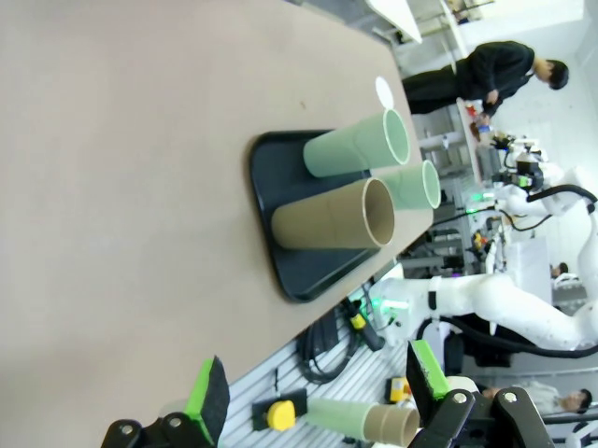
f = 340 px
1. how far away is point (54, 84) from the camera in this shot
Use millimeters. Tell me briefly.
Approximately 264 mm.
2. How far back from the lens is point (186, 56)? Use millimeters. Tell me briefly.
About 398 mm from the camera.
3. How do point (96, 322) and point (377, 387) compare, which is closer to the camera? Answer in a sentence.
Point (96, 322) is nearer.
4. Figure out whether point (40, 240) or point (216, 323) is nearer the camera. Answer in a sentence.
Point (40, 240) is closer to the camera.
5. How far is it from point (40, 240) over to point (186, 56)? Use millimeters. Answer in a sentence.
It's about 296 mm.
